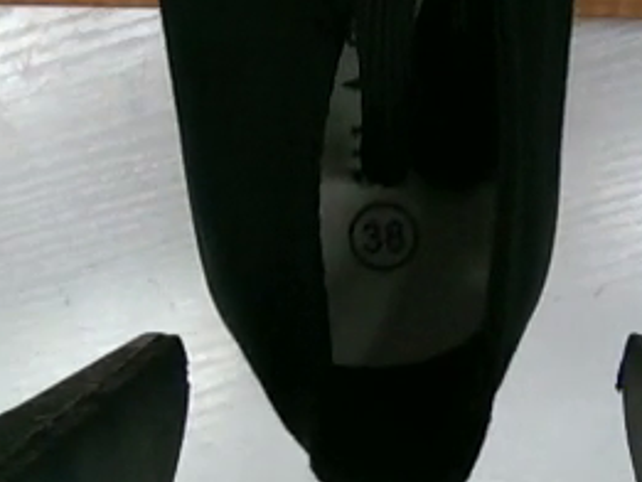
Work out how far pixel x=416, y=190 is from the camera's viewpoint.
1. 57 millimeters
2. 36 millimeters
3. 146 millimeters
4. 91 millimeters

3

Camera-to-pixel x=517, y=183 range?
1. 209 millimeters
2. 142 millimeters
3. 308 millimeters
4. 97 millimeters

2

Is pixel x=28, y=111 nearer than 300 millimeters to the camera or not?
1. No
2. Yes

2

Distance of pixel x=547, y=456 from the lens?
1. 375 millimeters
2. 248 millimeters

2

